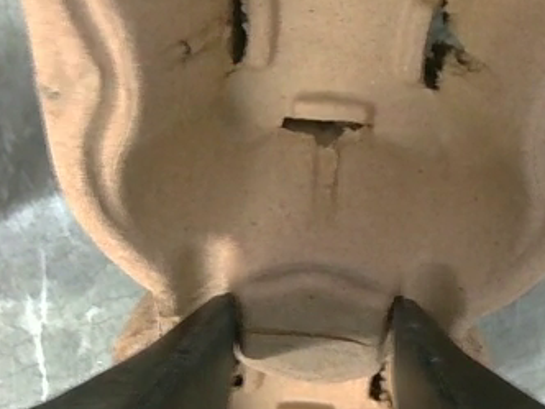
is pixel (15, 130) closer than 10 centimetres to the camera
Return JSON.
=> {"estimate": false}
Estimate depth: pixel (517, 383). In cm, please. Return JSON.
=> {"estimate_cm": 23.3}
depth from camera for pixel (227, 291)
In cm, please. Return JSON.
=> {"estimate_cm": 14.4}
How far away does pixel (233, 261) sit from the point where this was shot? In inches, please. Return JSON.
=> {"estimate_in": 5.6}
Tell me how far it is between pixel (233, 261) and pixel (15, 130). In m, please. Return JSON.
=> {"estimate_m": 0.099}
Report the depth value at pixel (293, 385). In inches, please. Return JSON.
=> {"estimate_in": 8.3}
